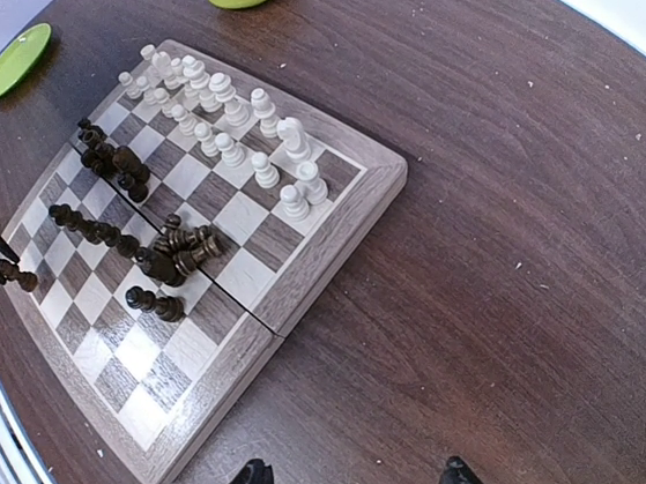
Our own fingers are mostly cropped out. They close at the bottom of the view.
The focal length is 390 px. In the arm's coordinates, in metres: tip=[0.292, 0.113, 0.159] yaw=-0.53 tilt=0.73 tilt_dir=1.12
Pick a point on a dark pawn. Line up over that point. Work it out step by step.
Dark pawn: pixel (169, 310)
Where the gripper would land: (370, 428)
Offset right in the picture ≈ -0.123 m
Offset up in the picture ≈ 0.071 m
Picture right, in the arm's axes = (cos(yaw), sin(yaw)) = (cos(-0.53), sin(-0.53)) = (0.863, -0.506)
Picture up, in the arm's axes = (-sin(yaw), cos(yaw)) = (0.506, 0.863)
Move = offset right · picture right + offset up · picture up = -0.123 · (0.863, -0.506) + 0.071 · (0.506, 0.863) = (-0.070, 0.124) m
New position = tip + move = (0.292, 0.113) + (-0.070, 0.124) = (0.222, 0.237) m
Length of the move = √((-0.070)² + 0.124²) = 0.142 m
Lined up before moving (within 0.02 m)? 0.142 ≥ 0.02, so no
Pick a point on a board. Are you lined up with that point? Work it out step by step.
Board: pixel (153, 382)
Where the gripper would land: (370, 428)
Offset right in the picture ≈ -0.141 m
Offset up in the picture ≈ 0.024 m
Picture right, in the arm's axes = (cos(yaw), sin(yaw)) = (cos(-0.53), sin(-0.53)) = (0.863, -0.506)
Picture up, in the arm's axes = (-sin(yaw), cos(yaw)) = (0.506, 0.863)
Move = offset right · picture right + offset up · picture up = -0.141 · (0.863, -0.506) + 0.024 · (0.506, 0.863) = (-0.110, 0.092) m
New position = tip + move = (0.292, 0.113) + (-0.110, 0.092) = (0.182, 0.205) m
Length of the move = √((-0.110)² + 0.092²) = 0.143 m
Lined up (within 0.02 m)? 0.143 ≥ 0.02, so no
